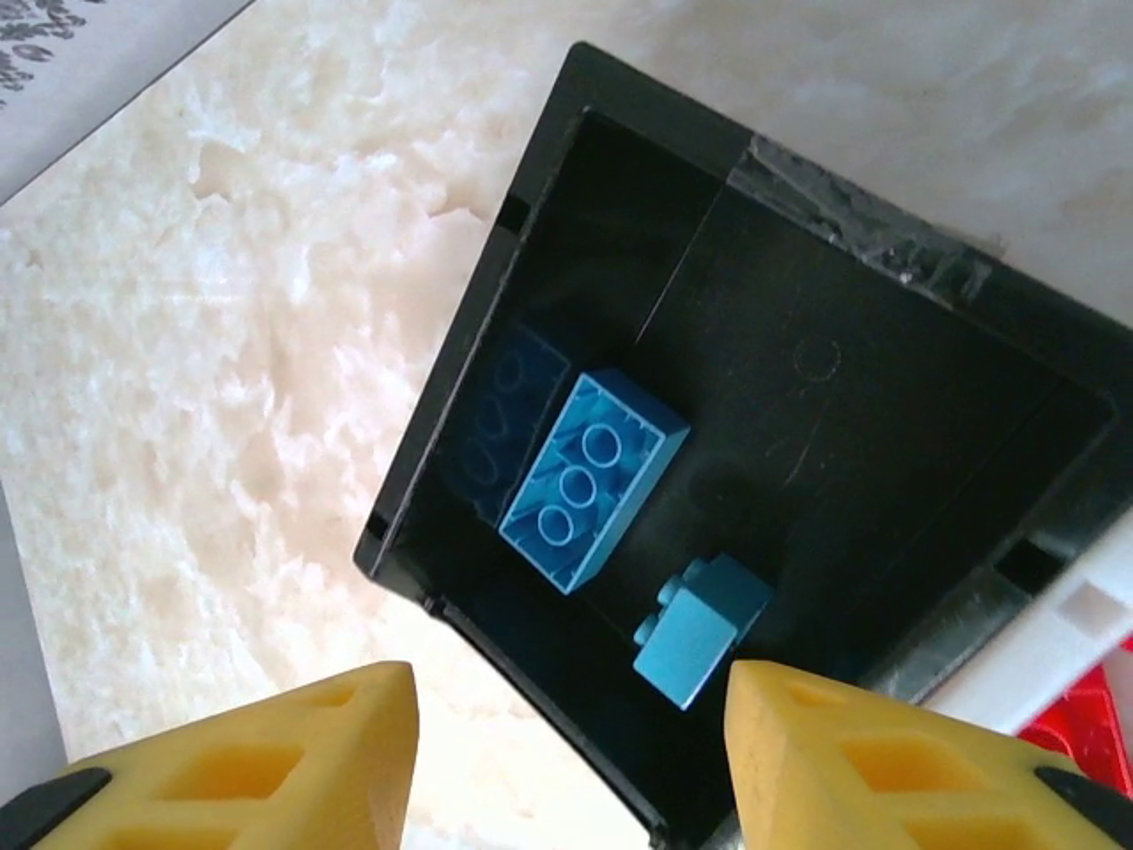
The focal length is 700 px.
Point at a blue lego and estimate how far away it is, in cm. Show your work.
Position in the image: (615, 438)
Edges: (532, 562), (642, 392)
Size in the image = √((642 − 532)² + (562 − 392)²) = 202 px
Physical size ≈ 6.4 cm
Distance from the camera = focal length × physical size ÷ size in the image = 700 × 6.4 ÷ 202 = 22.2 cm
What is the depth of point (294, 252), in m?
0.307
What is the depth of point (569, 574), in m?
0.221
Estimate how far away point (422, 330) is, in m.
0.272
